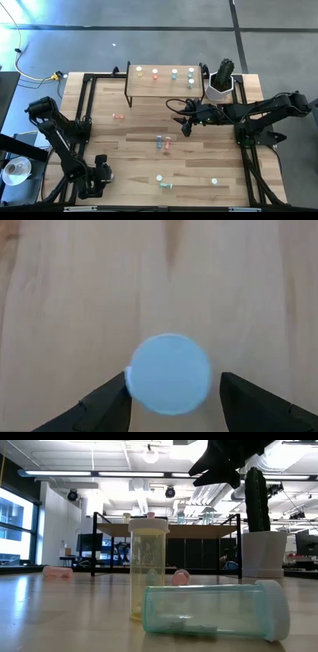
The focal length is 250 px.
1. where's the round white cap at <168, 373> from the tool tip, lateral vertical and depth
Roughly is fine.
0 in to the left, 1 in up, 1 in back.
